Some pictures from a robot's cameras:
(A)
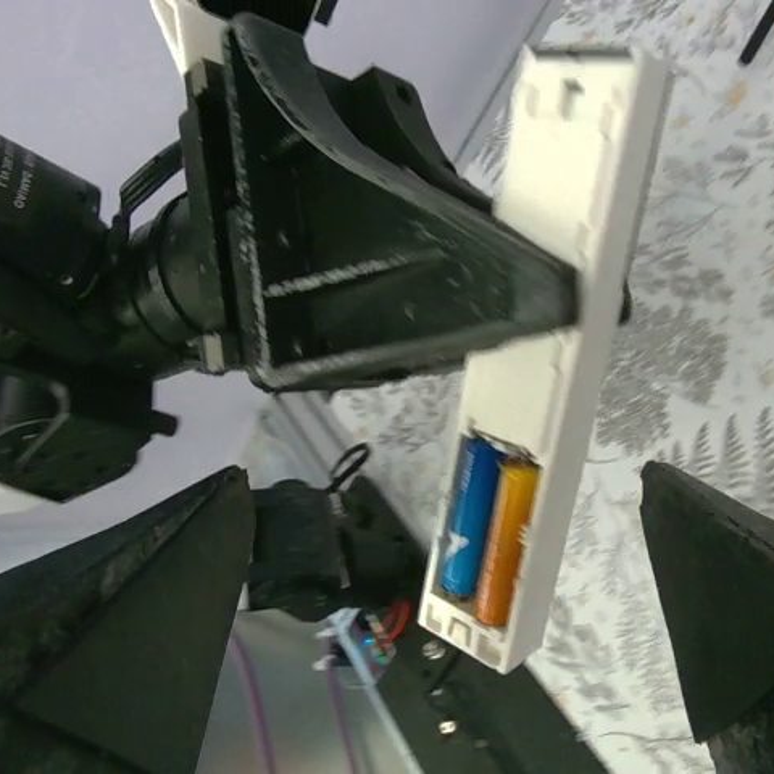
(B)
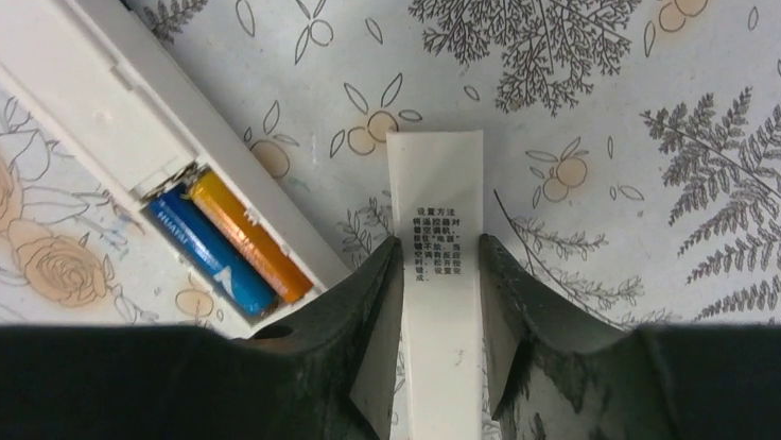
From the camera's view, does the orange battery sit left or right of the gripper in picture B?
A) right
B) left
B
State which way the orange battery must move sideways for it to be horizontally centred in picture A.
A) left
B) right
A
